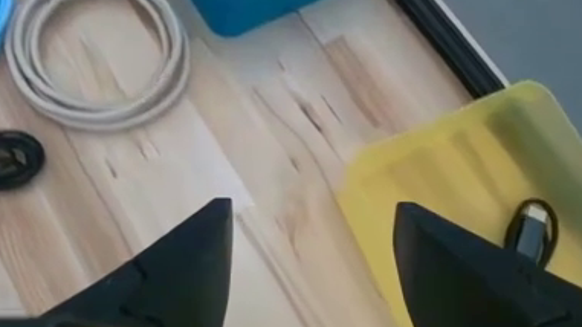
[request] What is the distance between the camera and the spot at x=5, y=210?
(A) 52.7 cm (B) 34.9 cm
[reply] (B) 34.9 cm
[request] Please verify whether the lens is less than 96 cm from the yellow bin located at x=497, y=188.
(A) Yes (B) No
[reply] (A) Yes
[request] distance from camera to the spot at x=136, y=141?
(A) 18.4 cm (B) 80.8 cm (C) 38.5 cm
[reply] (C) 38.5 cm
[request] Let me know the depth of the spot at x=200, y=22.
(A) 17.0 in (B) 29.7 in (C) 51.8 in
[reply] (A) 17.0 in
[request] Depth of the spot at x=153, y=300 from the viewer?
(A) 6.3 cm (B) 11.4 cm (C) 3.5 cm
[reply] (A) 6.3 cm
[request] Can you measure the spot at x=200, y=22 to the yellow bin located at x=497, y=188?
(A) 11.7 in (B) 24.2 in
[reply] (A) 11.7 in
